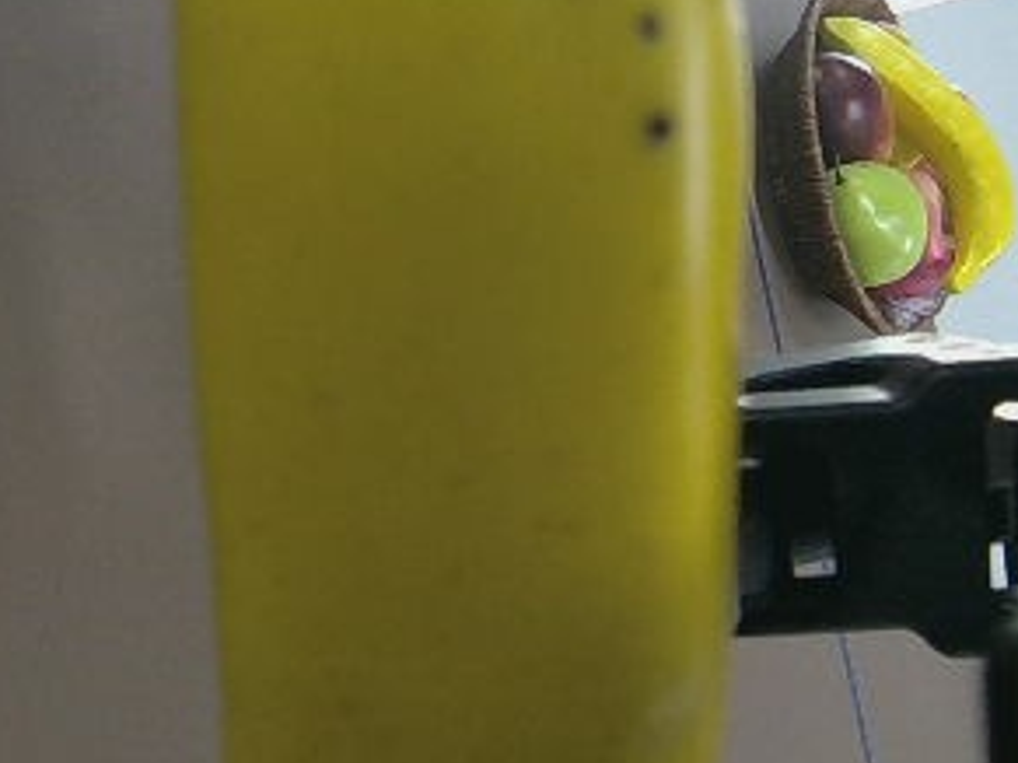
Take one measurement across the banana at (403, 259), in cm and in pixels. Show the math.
Actual size ≈ 4.0 cm
Edges: (190, 259), (739, 259)
Apparent size = 739 − 190 = 549 px
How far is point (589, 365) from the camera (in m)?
0.112
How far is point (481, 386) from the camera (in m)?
0.111
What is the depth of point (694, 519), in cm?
11.8
